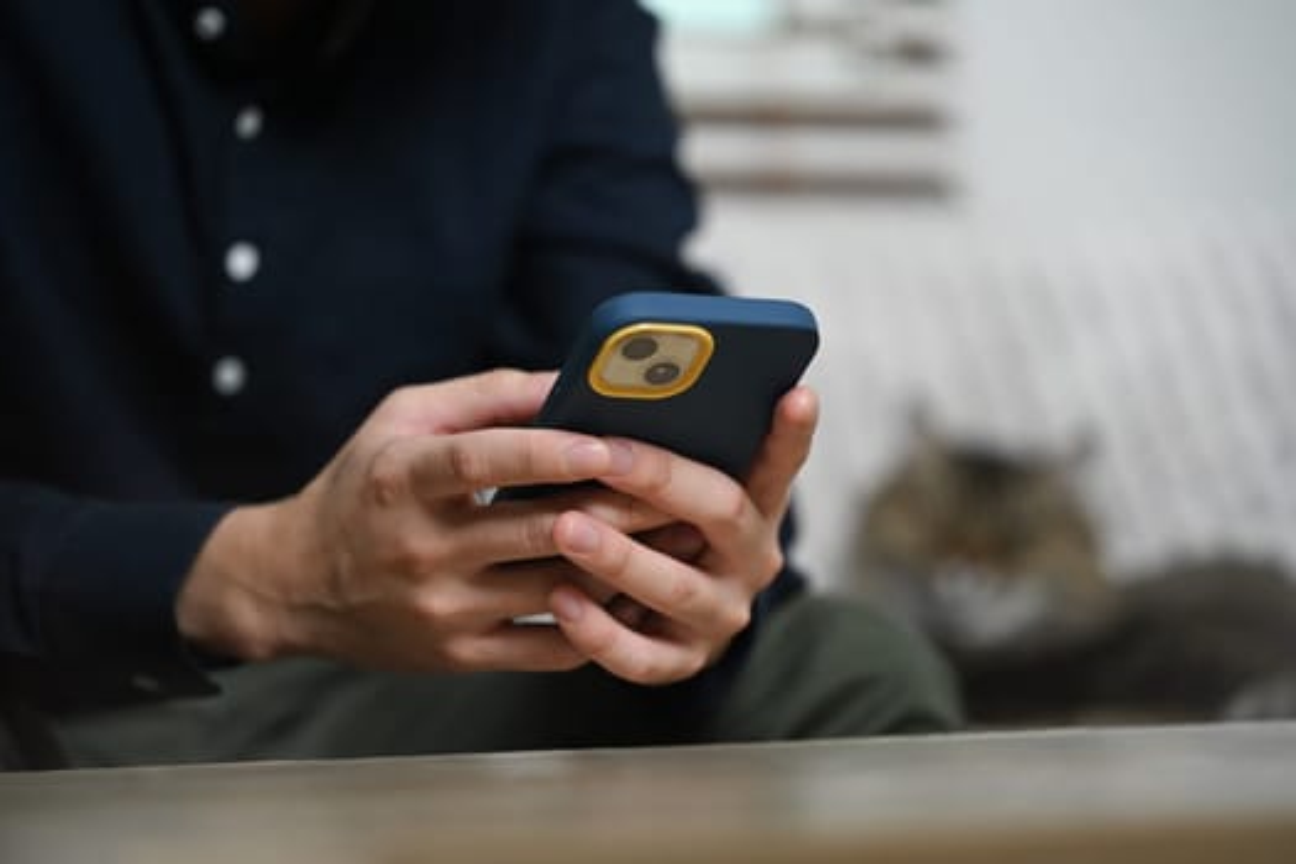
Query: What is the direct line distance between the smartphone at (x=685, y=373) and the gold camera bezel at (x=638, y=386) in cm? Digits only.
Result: 1.4
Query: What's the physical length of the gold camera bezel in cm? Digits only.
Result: 3.8
